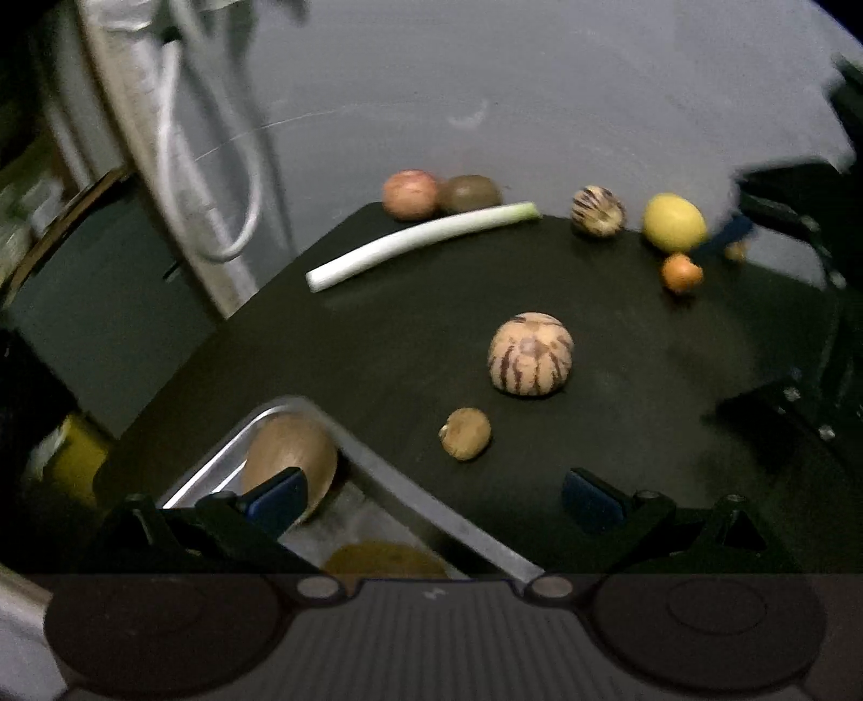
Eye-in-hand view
Going sideways from the right border of the picture to the small brown fruit at 465,434, would the path cross the yellow-green fruit at 675,225's horizontal position?

yes

In the camera image, which way should you move to go from the striped round fruit at 532,349 toward the yellow-green fruit at 675,225, right or left?

right

